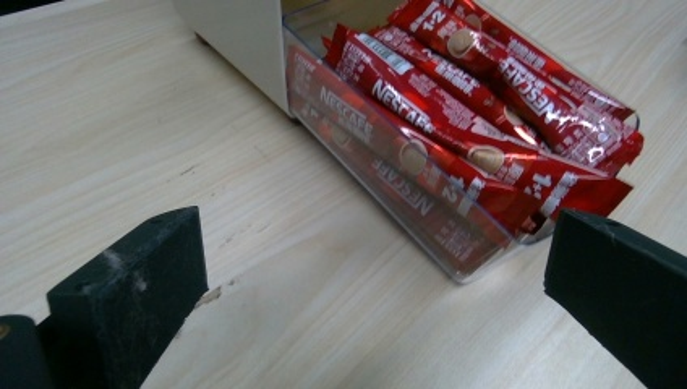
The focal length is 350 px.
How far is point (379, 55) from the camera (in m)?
0.175
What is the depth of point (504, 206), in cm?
14.2
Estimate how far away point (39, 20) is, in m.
0.305
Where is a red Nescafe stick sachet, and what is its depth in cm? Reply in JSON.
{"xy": [559, 182], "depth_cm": 13.5}
